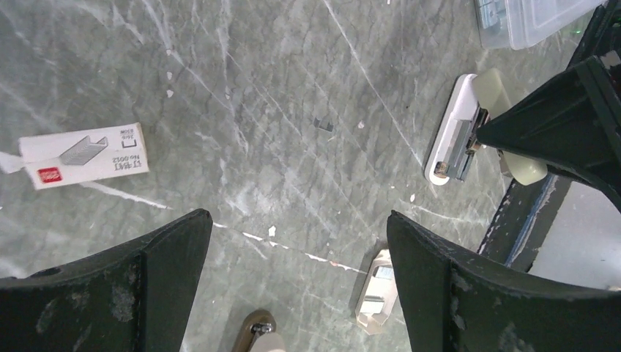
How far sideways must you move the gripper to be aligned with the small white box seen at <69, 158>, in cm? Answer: left 11.9
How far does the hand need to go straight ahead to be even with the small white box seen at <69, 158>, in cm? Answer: 2.9
